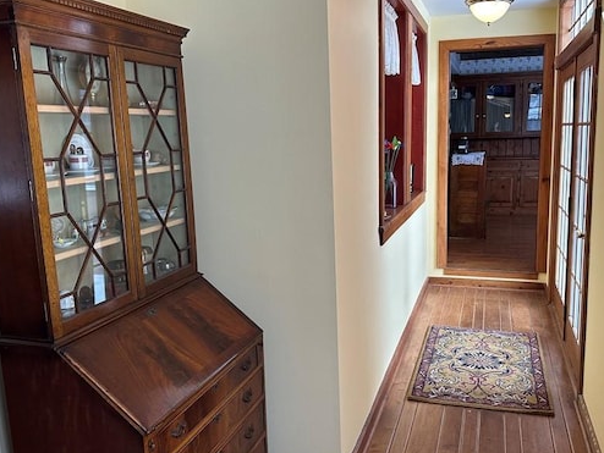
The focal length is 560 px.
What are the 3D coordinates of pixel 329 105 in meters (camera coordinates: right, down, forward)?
(0.11, -0.46, 2.16)

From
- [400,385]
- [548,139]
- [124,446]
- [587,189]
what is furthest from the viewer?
[548,139]

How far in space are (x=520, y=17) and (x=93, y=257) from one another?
14.3 ft

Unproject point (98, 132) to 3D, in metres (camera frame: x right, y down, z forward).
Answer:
(-0.65, -0.30, 1.83)

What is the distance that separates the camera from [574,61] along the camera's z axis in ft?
12.3

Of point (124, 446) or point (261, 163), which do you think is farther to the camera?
point (261, 163)

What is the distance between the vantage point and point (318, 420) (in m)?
2.43

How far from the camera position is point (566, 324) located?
3769 mm

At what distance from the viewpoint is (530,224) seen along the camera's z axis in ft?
26.9

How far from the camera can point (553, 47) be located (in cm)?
476

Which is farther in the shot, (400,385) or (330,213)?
(400,385)

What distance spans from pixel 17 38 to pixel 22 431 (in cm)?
119

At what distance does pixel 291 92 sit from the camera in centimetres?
219

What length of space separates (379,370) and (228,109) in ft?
5.77

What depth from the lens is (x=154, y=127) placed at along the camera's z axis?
2101mm

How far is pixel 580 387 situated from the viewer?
9.90ft

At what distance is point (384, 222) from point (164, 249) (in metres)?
1.43

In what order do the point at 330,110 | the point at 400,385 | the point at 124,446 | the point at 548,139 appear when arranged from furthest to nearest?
the point at 548,139
the point at 400,385
the point at 330,110
the point at 124,446

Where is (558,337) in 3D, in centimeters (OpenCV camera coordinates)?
(188, 82, 402)

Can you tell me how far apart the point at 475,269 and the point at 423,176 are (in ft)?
4.12

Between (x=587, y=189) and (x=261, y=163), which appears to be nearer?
(x=261, y=163)

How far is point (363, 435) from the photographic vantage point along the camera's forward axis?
9.11 feet

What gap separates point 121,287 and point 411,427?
1.80 metres
